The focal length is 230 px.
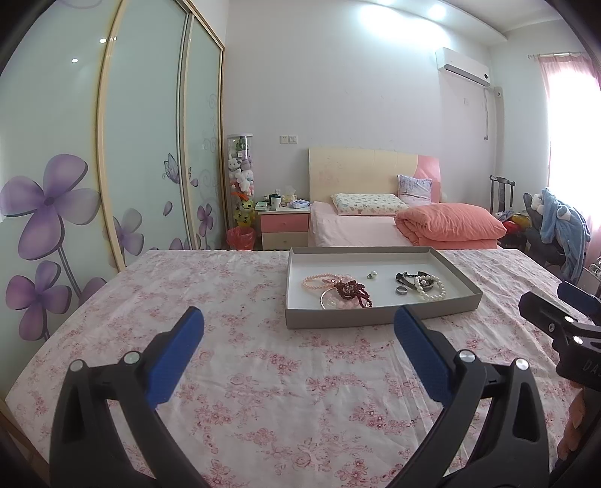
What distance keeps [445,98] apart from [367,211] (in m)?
1.863

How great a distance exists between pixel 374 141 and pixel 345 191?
25.04 inches

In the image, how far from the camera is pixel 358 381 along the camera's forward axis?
21.5cm

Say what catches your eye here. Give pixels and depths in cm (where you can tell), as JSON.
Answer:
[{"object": "orange duvet", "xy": [449, 225], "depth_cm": 115.0}, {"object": "white pearl bracelet", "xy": [432, 287]}, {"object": "pink bead bracelet", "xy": [319, 281]}, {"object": "small pearl stud", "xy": [372, 275], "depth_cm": 41.8}, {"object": "dark red bead string", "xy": [353, 291]}, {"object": "dark bangle", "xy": [403, 276]}]

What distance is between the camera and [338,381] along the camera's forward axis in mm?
219

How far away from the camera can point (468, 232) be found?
112.4 cm

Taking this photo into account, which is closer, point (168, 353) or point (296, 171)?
point (168, 353)

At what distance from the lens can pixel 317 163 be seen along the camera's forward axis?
7.095 feet

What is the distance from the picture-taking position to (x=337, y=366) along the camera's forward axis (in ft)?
0.782

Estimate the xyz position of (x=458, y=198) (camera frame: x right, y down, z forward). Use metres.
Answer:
(2.002, -0.584, 2.367)

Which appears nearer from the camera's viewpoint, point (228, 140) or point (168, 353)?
point (168, 353)

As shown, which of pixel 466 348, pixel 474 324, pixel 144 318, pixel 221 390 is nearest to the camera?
pixel 221 390

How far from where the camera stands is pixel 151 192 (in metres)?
1.065

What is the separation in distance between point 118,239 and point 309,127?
1.959 m

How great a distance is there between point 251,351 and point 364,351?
0.140 m

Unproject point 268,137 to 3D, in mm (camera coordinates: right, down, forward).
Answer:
(-312, -1075, 2129)

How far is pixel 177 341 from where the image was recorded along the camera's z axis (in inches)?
2.97

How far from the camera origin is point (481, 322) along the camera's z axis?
0.270 m
